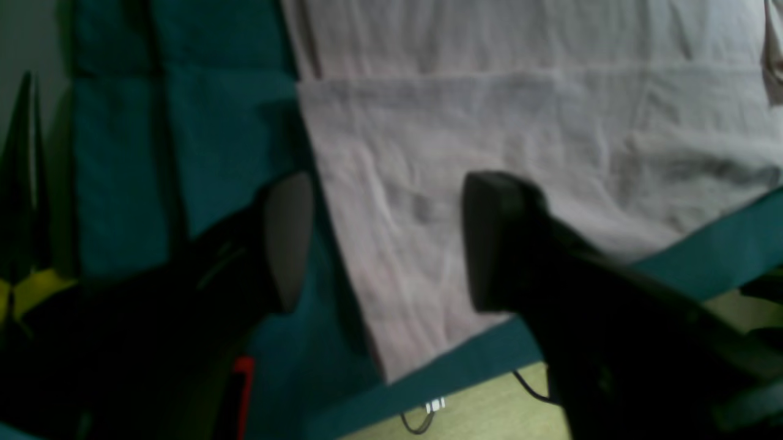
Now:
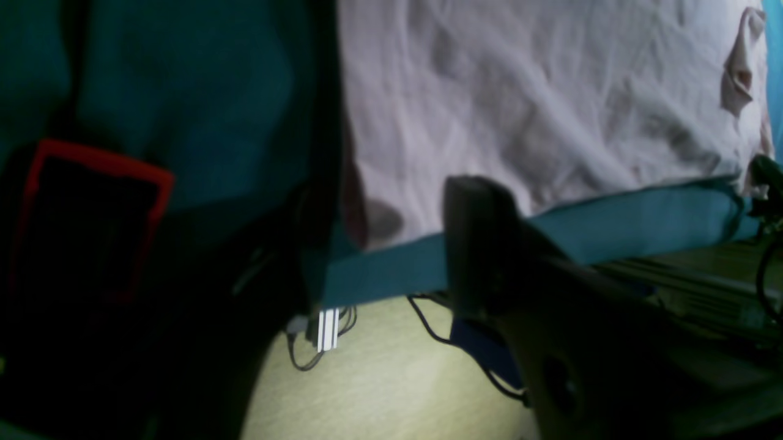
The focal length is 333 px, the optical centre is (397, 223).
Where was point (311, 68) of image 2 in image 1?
[329, 254]
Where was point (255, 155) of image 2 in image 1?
[304, 321]
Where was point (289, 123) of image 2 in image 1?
[322, 293]
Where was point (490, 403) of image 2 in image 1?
out of view
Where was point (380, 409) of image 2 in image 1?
out of view
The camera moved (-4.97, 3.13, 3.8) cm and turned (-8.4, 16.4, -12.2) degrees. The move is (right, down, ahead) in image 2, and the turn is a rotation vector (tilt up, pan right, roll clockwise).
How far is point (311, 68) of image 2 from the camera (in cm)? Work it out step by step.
Match in image 1: (329, 254)
Lens distortion: small
Without the rotation = (329, 254) rotated by (8.4, -16.4, 12.2) degrees = (221, 178)
Parallax in y = 178 - 68 = 110 px
Pixels from centre = 178 - 223 = -45 px
Depth = (focal length * move down - pixels from centre * move ahead) / parallax = (333 * 3.13 - (-45) * 3.8) / 110 = (1042.29 - (-171)) / 110 = 1213.29 / 110 = 11.0 cm
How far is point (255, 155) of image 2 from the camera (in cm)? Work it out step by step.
Match in image 1: (304, 321)
Lens distortion: small
Without the rotation = (304, 321) rotated by (8.4, -16.4, 12.2) degrees = (178, 245)
Parallax in y = 245 - 155 = 90 px
Pixels from centre = 245 - 223 = 22 px
Depth = (focal length * move down - pixels from centre * move ahead) / parallax = (333 * 3.13 - 22 * 3.8) / 90 = (1042.29 - 83.6) / 90 = 958.69 / 90 = 10.7 cm
